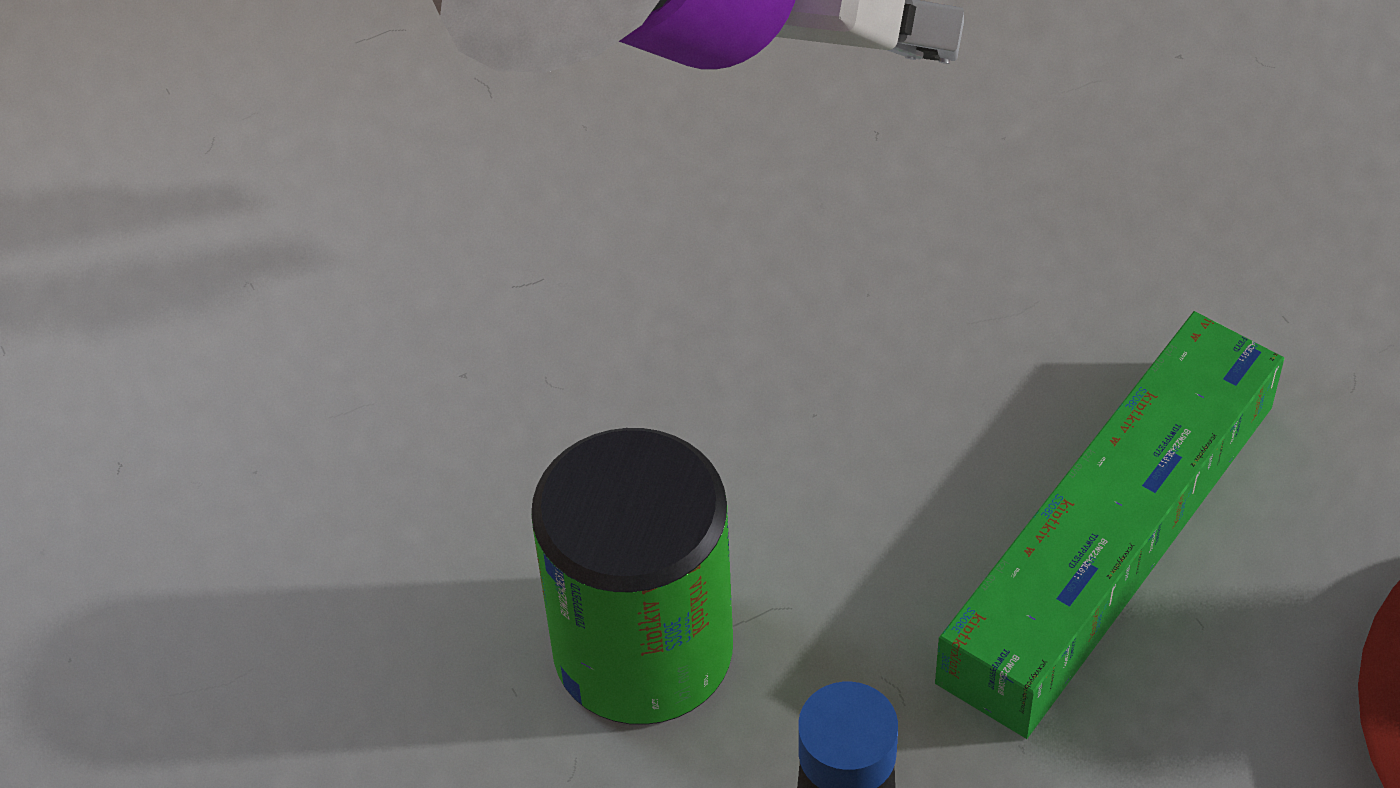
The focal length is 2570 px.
Is the can at [635, 574] less than 2000 millimeters out from the lens?
A: Yes B: No
Answer: A
Tell me the distance from the viewpoint to the box at [1107, 524].
A: 8262 millimeters B: 4141 millimeters C: 1040 millimeters D: 2075 millimeters
Answer: C
Pixel [1231, 341] vs pixel [770, 16], which is nearer the lens?
A: pixel [1231, 341] B: pixel [770, 16]
Answer: B
Has pixel [1042, 684] got more than 700 millimeters of space between it and the camera?
A: Yes B: No
Answer: A
the depth at pixel [717, 659]?
A: 2110 millimeters B: 1024 millimeters
Answer: B
I need to know which is nearer the camera, pixel [1043, 583] or pixel [599, 144].
A: pixel [599, 144] B: pixel [1043, 583]
Answer: B
how far away is pixel [1099, 467] from the camera in this shot
A: 1057 millimeters B: 681 millimeters C: 1639 millimeters
Answer: A
Report the point-to-point distance between the box at [1107, 524] and the can at [635, 574].
A: 210 millimeters B: 148 millimeters
Answer: A
